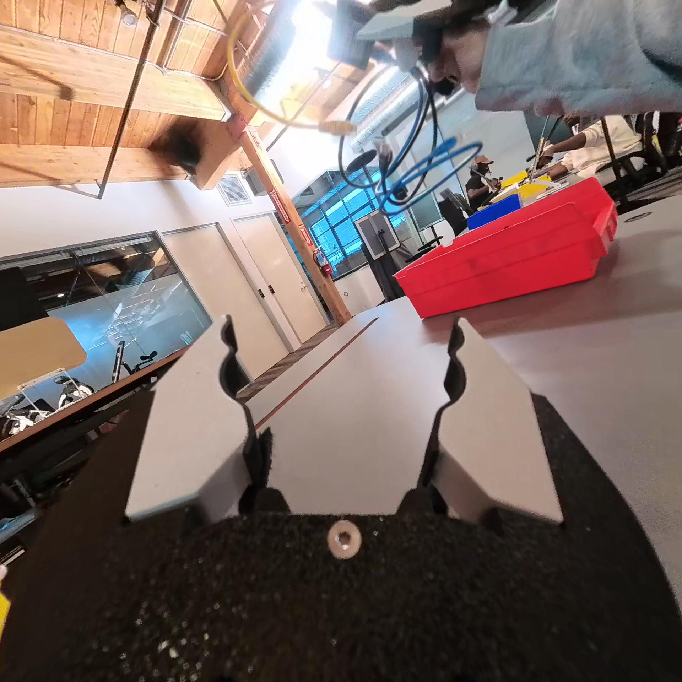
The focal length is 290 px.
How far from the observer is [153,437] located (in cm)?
7.0

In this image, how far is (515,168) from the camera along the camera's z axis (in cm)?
476.6

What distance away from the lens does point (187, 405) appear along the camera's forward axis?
79mm

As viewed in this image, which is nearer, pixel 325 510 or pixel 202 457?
pixel 202 457

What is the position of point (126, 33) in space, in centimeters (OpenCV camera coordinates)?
(-183.9, -264.5, 245.9)

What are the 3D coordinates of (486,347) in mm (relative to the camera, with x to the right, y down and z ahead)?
(53, 3, 103)

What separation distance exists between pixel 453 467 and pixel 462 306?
0.48 meters

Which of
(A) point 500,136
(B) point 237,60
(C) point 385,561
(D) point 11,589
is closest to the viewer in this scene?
(C) point 385,561

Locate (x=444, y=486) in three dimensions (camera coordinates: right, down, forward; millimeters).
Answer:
(26, 36, 71)

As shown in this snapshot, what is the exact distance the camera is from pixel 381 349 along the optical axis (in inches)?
20.62

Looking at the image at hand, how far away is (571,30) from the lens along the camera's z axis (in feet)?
0.95

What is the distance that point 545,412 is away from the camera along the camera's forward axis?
78 mm

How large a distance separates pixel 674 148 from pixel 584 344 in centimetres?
342.8

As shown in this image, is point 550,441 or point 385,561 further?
point 550,441

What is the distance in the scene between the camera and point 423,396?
307 mm

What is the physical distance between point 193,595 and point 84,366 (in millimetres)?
4036

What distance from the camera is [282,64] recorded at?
96.32 inches

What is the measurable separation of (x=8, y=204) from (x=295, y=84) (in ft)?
12.11

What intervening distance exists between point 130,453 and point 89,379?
3.97 meters

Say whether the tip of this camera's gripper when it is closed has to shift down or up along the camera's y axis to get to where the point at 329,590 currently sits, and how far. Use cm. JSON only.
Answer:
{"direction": "down", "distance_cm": 5.5}

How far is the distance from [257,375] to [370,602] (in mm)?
4596

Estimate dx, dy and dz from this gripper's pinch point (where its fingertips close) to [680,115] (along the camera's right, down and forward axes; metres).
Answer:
(2.606, -1.712, 2.048)

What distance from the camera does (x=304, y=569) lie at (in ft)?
0.15

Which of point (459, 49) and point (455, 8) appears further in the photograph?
point (459, 49)

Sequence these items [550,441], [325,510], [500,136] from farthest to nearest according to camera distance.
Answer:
1. [500,136]
2. [325,510]
3. [550,441]

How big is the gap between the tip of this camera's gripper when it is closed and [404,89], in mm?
5976

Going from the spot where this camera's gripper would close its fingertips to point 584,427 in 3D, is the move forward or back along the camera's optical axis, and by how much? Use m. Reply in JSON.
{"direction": "forward", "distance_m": 0.030}
